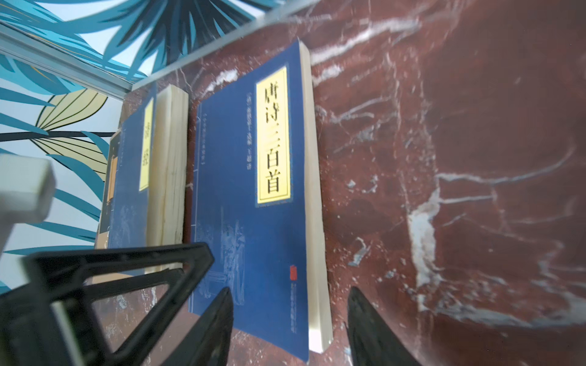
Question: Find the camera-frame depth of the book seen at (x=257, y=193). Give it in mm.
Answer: 153

